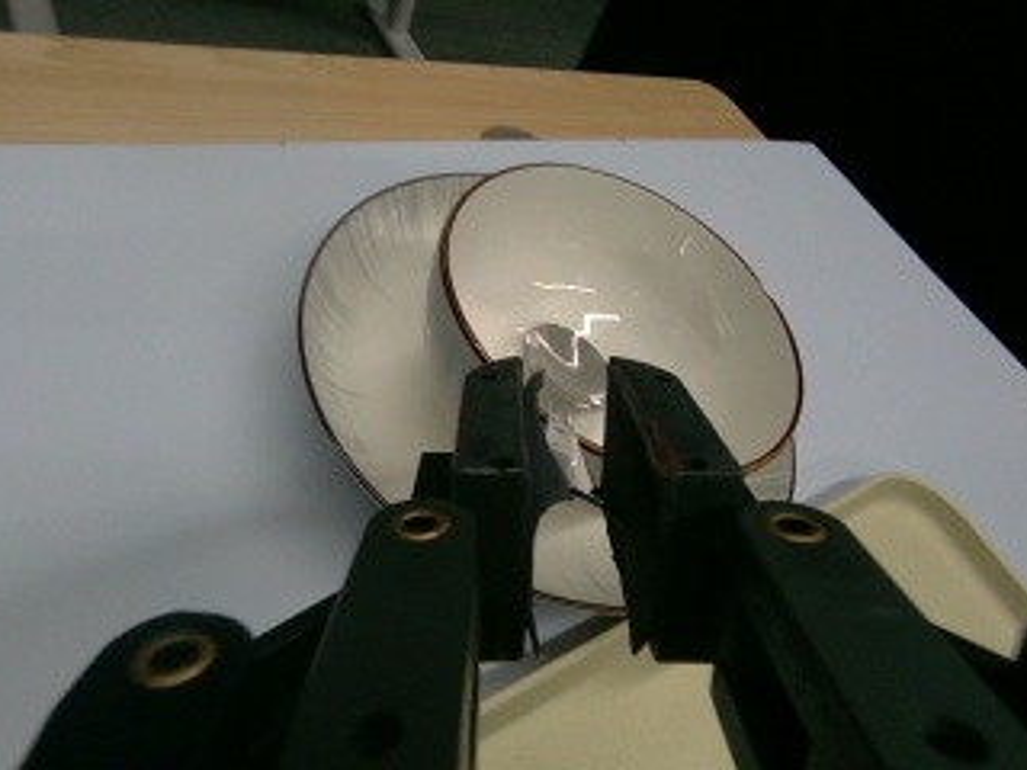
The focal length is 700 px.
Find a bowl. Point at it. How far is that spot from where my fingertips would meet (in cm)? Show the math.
Where the fingertips would meet: pixel (557, 431), depth ≈ 11.4 cm
Bowl: pixel (576, 251), depth ≈ 23.4 cm
Forward = object depth - fingertip depth = 23.4 - 11.4 = 12.0 cm
Right of the fingertips ≈ 1.7 cm
Down from the fingertips ≈ -5.2 cm
Total distance = √(forward² + right² + down²) = √(12.0² + 1.7² + (-5.2)²) = 13.2 cm
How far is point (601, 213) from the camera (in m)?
0.232
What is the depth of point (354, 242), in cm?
24.1
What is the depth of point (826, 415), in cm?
32.3
